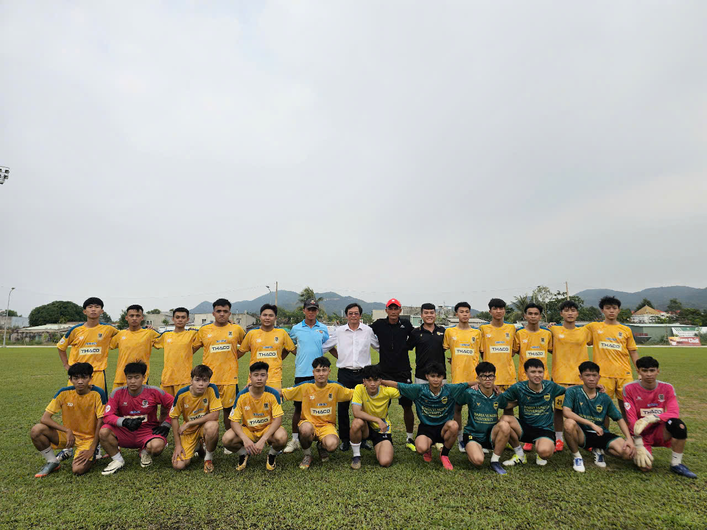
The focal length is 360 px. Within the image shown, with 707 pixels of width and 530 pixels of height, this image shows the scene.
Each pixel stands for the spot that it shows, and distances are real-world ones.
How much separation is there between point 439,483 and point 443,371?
4.39ft

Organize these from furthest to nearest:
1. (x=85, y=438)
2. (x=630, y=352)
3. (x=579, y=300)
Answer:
(x=579, y=300) → (x=630, y=352) → (x=85, y=438)

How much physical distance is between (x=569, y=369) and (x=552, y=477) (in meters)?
1.78

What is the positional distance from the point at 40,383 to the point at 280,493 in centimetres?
1040

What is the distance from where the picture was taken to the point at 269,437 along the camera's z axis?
4270 millimetres

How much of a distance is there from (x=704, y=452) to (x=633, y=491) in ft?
6.82

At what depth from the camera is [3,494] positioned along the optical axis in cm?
349

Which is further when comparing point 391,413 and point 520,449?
point 391,413

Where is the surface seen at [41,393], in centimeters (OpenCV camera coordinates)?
(-746, 307, 867)

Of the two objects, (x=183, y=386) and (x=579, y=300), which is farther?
(x=579, y=300)

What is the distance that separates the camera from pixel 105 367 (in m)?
5.31

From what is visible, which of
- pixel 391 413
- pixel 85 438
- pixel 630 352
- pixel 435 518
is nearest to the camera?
pixel 435 518

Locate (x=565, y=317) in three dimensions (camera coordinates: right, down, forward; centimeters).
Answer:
(295, 74, 506)

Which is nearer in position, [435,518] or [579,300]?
[435,518]

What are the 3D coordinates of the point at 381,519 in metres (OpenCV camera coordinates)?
(0.23, 2.13, 3.03)

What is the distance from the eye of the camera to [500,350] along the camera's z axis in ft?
17.1

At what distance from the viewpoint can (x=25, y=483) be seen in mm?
3773

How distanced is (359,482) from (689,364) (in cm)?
1757

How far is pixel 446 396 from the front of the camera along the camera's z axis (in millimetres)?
4602

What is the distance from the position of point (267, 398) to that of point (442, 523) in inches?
94.8

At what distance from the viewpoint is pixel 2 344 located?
3456cm

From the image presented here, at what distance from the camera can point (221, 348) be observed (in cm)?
519

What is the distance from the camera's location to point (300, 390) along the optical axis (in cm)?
473
